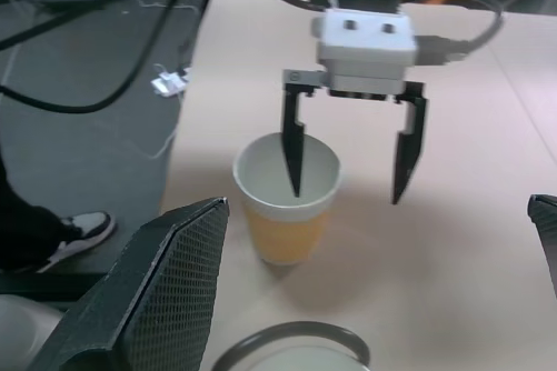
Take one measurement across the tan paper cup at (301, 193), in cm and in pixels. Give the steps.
True size ~ 6.4 cm
Endpoints: (245, 210), (339, 183)
Apparent size = sqrt((339 - 245)**2 + (210 - 183)**2) = 98 px
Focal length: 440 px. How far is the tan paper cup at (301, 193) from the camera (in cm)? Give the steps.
Distance from the camera = focal length * true size / apparent size = 440 * 6.4 / 98 = 28.7 cm
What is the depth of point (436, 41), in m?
0.259
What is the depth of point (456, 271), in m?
0.352
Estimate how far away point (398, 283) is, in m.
0.340
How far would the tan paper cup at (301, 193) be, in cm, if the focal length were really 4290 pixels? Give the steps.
Distance from the camera = focal length * true size / apparent size = 4290 * 6.4 / 98 = 280.2 cm
